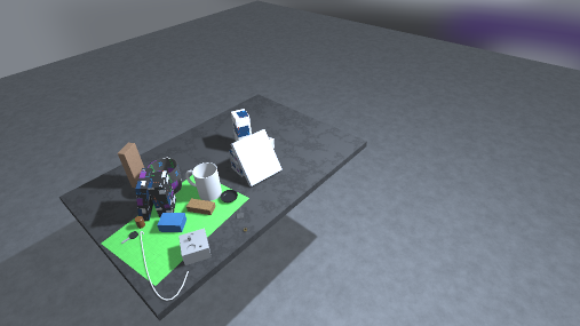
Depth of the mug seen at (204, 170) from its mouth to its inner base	93 mm
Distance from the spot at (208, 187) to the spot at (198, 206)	65 mm
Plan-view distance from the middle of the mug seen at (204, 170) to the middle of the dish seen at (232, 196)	71 mm
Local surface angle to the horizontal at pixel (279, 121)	0°
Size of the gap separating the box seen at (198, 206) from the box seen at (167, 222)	30 mm
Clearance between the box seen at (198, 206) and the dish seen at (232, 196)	24 mm
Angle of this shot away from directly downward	51°
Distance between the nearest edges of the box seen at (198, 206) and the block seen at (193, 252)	83 mm
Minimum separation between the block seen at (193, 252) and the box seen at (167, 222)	46 mm
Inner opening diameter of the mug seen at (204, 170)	71 mm
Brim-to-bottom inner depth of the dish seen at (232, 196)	10 mm
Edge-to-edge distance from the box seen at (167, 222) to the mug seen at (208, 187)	85 mm
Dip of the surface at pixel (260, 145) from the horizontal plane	55°
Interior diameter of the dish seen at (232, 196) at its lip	51 mm
